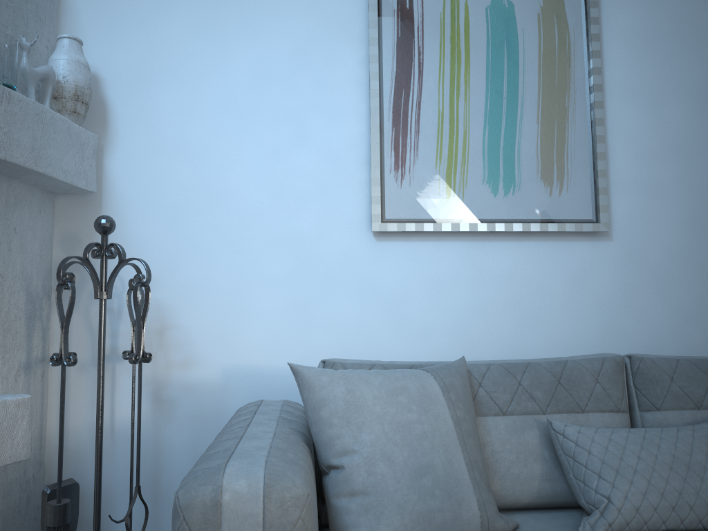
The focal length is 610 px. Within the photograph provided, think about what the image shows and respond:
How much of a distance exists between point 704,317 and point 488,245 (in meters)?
0.95

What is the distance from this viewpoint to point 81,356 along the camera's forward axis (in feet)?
7.58

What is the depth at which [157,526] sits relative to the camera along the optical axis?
89.5 inches

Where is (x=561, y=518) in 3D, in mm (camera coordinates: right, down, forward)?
(552, 673, 1628)

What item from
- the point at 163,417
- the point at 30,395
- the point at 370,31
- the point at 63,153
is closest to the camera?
the point at 30,395

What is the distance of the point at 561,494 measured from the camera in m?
1.69

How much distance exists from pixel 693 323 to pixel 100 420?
7.50ft

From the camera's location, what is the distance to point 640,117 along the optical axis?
2577 millimetres

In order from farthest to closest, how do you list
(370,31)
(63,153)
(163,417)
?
(370,31)
(163,417)
(63,153)

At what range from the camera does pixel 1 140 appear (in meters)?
1.84

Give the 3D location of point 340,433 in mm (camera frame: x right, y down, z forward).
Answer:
(-31, 390, 1422)

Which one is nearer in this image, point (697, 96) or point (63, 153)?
point (63, 153)

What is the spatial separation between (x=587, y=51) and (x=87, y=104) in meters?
2.00

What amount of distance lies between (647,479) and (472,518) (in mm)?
478

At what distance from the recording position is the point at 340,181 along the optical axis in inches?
96.4

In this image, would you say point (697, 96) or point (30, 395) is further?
point (697, 96)

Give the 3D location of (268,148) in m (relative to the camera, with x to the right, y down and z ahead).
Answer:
(-0.34, -0.47, 2.44)

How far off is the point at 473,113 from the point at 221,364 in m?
1.41

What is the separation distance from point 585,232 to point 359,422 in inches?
59.6

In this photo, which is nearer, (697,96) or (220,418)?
(220,418)

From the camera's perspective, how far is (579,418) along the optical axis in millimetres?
1757

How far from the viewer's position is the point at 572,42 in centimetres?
255

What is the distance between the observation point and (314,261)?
2411 mm
